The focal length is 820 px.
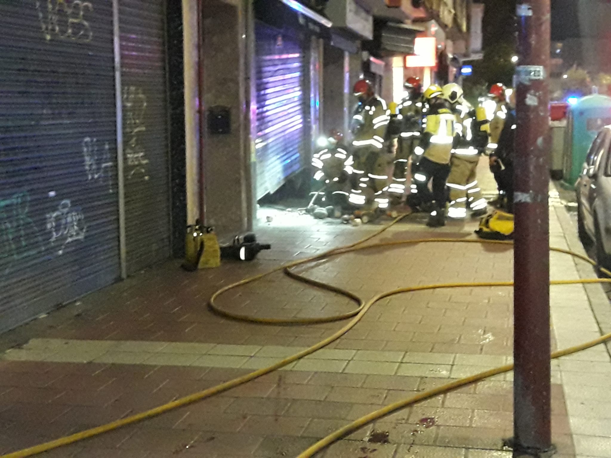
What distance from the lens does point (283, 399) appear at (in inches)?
194

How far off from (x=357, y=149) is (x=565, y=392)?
7725 millimetres

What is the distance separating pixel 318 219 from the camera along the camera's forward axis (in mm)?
12164

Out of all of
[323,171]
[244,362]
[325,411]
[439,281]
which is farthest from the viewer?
[323,171]

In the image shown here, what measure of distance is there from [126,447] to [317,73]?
12501 millimetres

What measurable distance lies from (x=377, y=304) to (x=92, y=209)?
2.76 metres

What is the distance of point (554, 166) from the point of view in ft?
60.9

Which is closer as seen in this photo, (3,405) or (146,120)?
(3,405)

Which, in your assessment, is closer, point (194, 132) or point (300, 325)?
point (300, 325)

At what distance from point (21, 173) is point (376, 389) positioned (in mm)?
3324

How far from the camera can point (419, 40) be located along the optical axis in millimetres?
24797

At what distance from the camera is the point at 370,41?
20062 mm

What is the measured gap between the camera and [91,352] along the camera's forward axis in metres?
5.89

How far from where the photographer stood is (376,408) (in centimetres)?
477

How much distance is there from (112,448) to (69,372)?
4.42 ft

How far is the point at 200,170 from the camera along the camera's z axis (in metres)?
9.59

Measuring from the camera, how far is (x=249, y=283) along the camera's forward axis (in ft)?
26.4

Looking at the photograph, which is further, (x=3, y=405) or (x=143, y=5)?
(x=143, y=5)

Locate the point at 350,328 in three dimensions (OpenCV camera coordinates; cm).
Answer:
(35, 78, 636)

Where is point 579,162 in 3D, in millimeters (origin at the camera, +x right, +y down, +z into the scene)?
(5617, -1355, 16734)

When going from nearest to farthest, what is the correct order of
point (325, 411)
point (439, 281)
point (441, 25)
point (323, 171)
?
point (325, 411) < point (439, 281) < point (323, 171) < point (441, 25)

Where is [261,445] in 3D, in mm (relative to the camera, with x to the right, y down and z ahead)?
(-233, 1135, 4285)

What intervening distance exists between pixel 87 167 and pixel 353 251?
11.3ft
